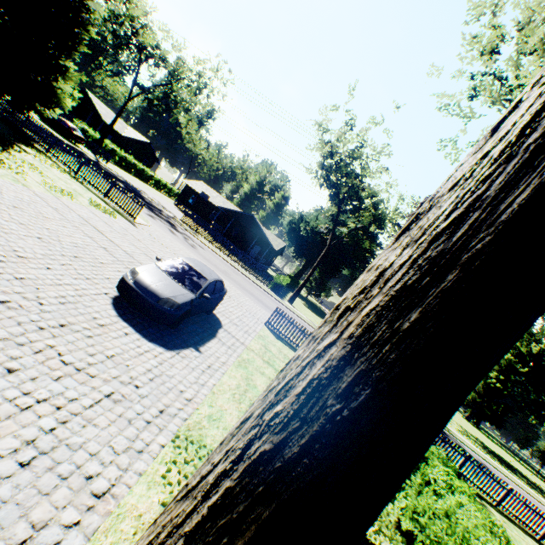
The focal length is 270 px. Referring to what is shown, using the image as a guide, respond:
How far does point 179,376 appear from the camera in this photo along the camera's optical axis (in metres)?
6.14

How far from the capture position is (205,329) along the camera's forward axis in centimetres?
948

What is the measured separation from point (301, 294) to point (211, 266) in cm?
4707

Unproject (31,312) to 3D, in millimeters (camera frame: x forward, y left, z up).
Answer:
(4941, 4362, -733)

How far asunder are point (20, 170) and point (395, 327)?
15523mm

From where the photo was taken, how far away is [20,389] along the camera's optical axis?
3639 mm

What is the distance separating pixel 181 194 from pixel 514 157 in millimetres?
53690

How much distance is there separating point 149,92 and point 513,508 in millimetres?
51118

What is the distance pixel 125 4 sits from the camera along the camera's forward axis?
31.6m

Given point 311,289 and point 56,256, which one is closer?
point 56,256

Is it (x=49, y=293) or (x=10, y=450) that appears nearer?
(x=10, y=450)

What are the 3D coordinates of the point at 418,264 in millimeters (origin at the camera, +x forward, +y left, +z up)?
(1343, -720, 40)

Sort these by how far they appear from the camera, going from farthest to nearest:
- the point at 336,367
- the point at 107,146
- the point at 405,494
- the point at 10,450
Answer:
the point at 107,146 → the point at 405,494 → the point at 10,450 → the point at 336,367

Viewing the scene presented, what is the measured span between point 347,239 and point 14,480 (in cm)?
3269

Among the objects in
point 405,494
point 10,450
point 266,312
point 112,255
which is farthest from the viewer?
point 266,312

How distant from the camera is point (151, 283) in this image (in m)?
7.25

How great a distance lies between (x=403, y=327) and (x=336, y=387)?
1.38 feet

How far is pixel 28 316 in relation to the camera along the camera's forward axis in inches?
190

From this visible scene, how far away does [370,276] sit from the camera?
1527mm

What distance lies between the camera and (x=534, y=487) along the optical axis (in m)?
32.6

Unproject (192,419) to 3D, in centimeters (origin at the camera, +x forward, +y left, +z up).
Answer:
(526, 154, -284)

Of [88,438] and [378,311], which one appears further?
[88,438]

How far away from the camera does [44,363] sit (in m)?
4.22
